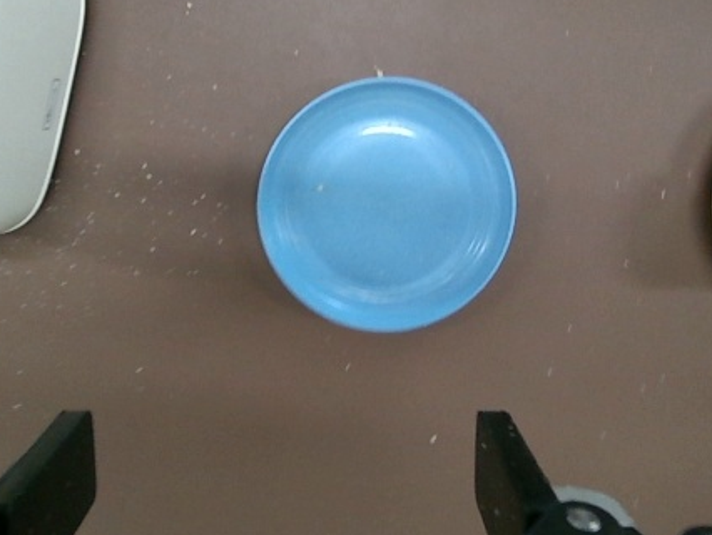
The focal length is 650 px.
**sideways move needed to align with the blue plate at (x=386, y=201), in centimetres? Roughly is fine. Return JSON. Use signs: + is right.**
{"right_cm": 6}

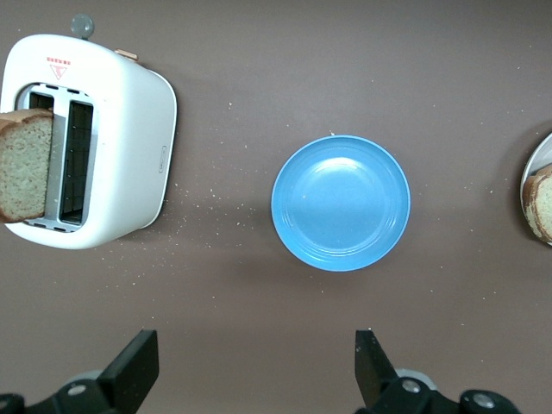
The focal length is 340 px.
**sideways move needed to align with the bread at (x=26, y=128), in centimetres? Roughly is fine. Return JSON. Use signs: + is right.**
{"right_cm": -22}

